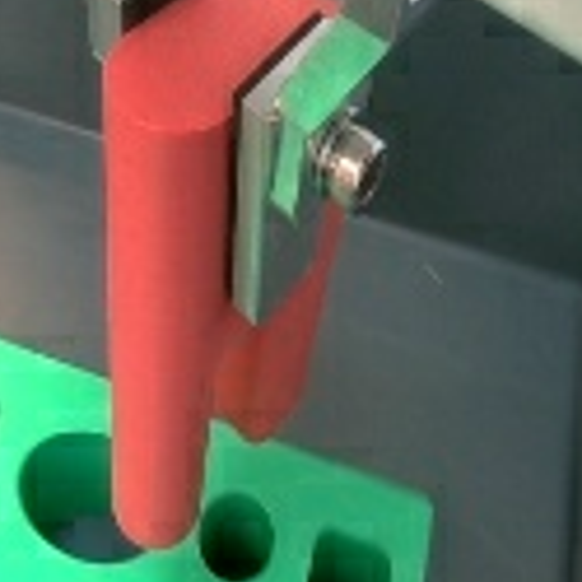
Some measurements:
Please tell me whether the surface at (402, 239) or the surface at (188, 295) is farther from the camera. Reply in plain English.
Between the surface at (402, 239) and the surface at (188, 295), the more distant from the lens is the surface at (402, 239).

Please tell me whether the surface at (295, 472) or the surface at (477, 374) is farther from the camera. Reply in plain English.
Between the surface at (295, 472) and the surface at (477, 374), the more distant from the lens is the surface at (477, 374).

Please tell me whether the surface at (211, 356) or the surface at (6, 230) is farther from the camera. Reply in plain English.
Between the surface at (211, 356) and the surface at (6, 230), the more distant from the lens is the surface at (6, 230).

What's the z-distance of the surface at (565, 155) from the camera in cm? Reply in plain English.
From the look of it, the surface at (565, 155) is 36.8 cm from the camera.

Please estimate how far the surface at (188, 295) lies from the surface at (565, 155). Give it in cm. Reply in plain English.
In the real scene, the surface at (188, 295) and the surface at (565, 155) are separated by 28.4 cm, point to point.

